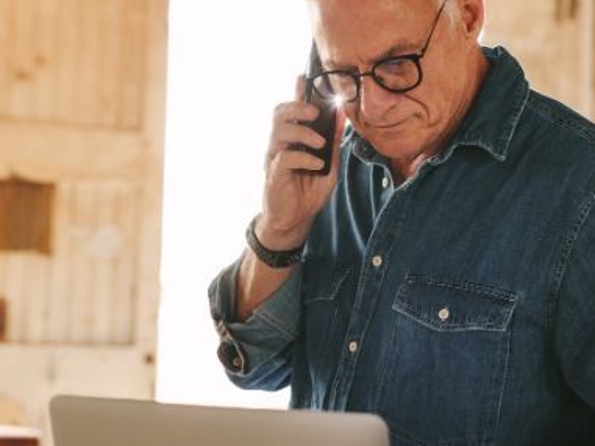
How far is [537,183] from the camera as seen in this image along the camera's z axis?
1.70m

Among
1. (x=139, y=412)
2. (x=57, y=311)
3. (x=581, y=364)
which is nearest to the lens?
(x=139, y=412)

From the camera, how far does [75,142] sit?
226 inches

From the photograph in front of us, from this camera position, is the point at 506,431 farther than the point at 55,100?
No

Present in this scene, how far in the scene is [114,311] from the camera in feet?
19.0

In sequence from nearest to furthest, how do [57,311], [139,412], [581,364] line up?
[139,412], [581,364], [57,311]

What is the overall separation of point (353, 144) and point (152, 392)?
13.5 ft

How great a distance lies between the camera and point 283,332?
1.94 metres

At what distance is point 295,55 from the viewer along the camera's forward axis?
658 centimetres

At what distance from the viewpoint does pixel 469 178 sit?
178 centimetres

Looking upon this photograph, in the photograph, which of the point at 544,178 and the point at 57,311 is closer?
the point at 544,178

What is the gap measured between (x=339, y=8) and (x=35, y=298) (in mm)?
4162

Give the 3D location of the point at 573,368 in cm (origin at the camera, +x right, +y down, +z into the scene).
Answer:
(34, 18, 159)

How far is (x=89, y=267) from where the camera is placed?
5.76 meters

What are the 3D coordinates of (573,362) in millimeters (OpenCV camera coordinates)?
(341, 172, 1587)

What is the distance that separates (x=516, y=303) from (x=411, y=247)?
198 mm

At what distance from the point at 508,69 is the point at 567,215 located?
271 millimetres

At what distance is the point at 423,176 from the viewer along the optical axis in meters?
1.82

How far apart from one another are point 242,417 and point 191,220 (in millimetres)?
4996

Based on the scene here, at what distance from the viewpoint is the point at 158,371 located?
6169 mm

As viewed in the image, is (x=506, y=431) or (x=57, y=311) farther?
(x=57, y=311)

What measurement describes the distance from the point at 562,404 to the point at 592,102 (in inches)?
223

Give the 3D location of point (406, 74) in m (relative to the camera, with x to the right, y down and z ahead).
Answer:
(0.15, -0.20, 1.72)
